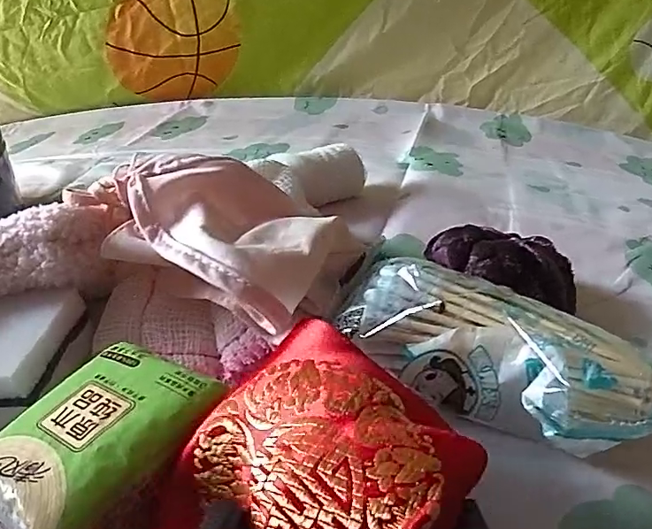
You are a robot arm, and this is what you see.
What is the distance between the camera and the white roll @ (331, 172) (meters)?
0.288 m.
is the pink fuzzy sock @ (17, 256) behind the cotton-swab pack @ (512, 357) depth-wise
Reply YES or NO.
YES.
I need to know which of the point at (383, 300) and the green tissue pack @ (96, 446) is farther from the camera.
The point at (383, 300).
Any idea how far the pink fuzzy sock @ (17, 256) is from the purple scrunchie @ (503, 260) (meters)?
0.176 m.
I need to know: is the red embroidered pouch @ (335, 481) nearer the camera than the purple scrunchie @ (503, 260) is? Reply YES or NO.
YES.
